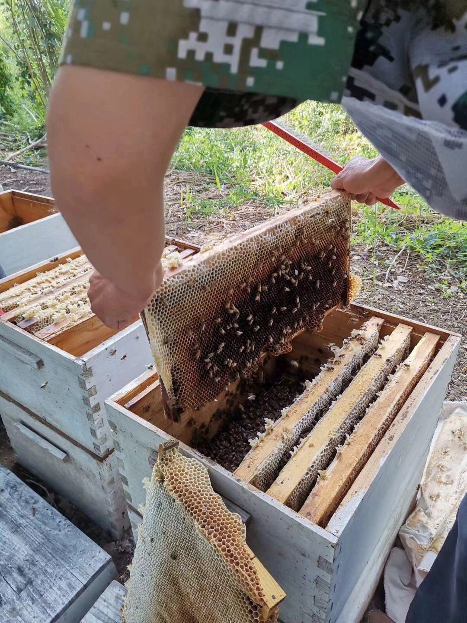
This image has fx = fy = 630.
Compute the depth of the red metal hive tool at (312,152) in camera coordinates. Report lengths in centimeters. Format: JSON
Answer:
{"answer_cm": 104.7}
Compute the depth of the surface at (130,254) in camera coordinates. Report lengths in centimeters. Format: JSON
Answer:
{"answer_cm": 52.9}
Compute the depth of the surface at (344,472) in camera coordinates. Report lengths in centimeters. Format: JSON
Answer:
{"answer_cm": 83.8}
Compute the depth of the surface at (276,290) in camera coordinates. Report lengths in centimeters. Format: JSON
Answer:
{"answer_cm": 97.1}
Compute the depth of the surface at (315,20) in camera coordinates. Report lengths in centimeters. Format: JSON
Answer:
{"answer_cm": 47.1}
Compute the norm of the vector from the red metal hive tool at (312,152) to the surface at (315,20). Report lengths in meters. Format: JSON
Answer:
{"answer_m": 0.582}
